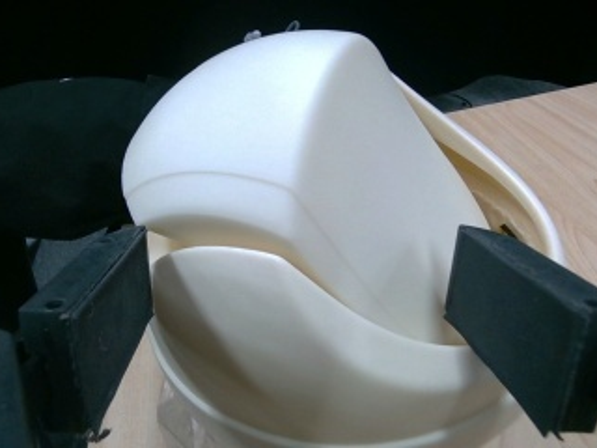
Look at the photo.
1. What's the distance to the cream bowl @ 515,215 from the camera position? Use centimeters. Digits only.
14.3
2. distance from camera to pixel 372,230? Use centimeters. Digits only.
11.1
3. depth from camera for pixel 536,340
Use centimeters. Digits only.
7.5
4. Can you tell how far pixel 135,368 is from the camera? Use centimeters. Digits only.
25.7
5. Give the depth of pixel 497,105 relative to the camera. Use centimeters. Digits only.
48.4
